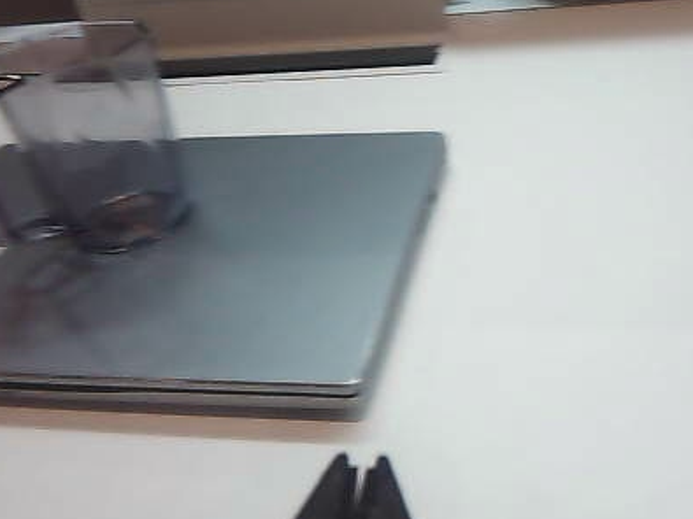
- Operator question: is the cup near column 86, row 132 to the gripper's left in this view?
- yes
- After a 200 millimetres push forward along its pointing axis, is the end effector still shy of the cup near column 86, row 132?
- yes
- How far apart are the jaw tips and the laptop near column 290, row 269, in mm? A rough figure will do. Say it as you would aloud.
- two hundred ninety-nine millimetres
